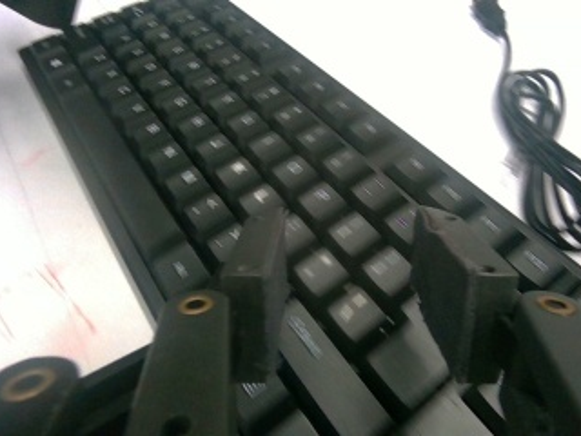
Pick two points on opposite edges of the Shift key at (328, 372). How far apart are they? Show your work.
Actual size ~ 1.5 cm
Endpoints: (302, 393), (343, 361)
Apparent size = sqrt((343 - 302)**2 + (393 - 361)**2) = 52 px
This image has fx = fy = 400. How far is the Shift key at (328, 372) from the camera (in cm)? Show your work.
Depth = focal length * actual size / apparent size = 400 * 1.5 / 52 = 11.5 cm
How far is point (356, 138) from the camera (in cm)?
17.3
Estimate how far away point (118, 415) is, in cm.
6.1
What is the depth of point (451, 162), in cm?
19.4
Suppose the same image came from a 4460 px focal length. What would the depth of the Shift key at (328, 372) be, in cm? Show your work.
Depth = focal length * actual size / apparent size = 4460 * 1.5 / 52 = 128.7 cm
